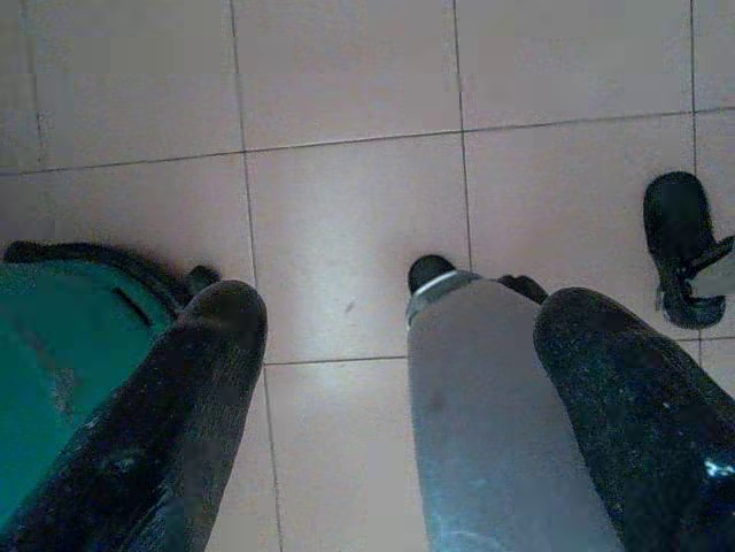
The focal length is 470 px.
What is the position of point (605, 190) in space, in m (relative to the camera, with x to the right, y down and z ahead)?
(0.291, -0.101, 0.572)

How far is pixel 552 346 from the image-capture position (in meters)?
0.095

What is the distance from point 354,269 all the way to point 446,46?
0.298 m

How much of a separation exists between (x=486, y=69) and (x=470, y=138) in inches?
3.32

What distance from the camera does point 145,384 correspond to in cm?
6.4

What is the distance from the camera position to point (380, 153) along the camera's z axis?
0.589 metres

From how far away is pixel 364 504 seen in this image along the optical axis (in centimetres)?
63.1

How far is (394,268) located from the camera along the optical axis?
0.601 metres

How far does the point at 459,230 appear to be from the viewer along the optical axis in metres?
0.590

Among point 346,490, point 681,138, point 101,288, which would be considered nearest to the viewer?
point 101,288

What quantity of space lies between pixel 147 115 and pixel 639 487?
675 millimetres

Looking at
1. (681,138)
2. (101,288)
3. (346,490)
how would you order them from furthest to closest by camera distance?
(346,490)
(681,138)
(101,288)

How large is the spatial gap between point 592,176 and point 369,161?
27.7 centimetres

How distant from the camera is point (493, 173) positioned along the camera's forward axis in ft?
1.905

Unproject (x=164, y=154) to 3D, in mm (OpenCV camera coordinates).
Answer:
(-270, -155, 609)

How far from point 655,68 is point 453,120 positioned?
0.247 m

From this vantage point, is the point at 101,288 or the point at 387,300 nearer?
the point at 101,288

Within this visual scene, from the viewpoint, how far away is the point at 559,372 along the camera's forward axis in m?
0.093

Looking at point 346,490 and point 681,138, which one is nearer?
point 681,138

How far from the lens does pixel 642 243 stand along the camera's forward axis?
1.877 feet

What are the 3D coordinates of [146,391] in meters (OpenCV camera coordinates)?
(-0.030, 0.016, 0.063)

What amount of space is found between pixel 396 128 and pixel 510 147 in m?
0.143
